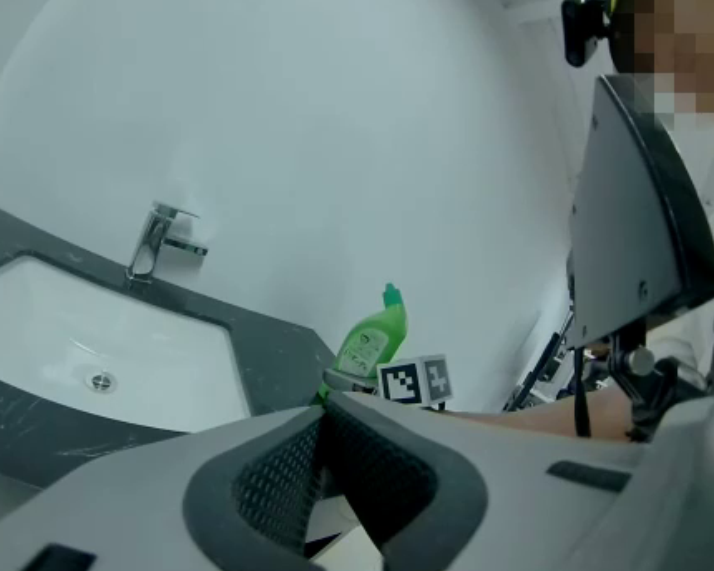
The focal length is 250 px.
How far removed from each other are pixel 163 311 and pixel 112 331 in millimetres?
136

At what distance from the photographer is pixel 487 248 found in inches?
51.76

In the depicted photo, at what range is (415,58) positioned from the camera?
686mm

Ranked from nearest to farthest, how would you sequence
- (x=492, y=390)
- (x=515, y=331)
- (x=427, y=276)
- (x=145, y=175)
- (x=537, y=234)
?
(x=145, y=175) < (x=427, y=276) < (x=537, y=234) < (x=515, y=331) < (x=492, y=390)

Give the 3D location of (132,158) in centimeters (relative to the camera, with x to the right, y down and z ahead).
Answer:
(-47.3, -27.1, 37.4)

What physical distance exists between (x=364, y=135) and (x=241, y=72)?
384 millimetres

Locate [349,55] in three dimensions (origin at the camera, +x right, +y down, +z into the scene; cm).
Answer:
(-0.4, -65.9, 56.4)

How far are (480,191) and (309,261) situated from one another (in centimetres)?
91.7

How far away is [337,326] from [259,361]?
45.0cm

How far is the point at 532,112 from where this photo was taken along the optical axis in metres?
1.240

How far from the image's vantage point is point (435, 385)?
0.314 m

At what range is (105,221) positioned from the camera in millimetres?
382

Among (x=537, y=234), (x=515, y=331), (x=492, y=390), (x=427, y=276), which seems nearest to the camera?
(x=427, y=276)

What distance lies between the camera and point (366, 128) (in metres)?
0.680

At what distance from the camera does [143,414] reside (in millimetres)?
209

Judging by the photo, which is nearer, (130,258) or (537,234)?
(130,258)

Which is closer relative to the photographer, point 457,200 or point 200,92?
point 200,92

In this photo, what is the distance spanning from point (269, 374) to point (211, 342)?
131 mm

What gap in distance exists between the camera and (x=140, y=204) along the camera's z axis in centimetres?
42.0

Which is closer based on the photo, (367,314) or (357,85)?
(357,85)

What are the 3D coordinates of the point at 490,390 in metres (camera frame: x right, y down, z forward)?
(1.385, 1.082, 2.379)

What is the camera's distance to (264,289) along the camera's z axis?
0.675 m

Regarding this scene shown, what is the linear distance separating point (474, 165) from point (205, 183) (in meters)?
1.078
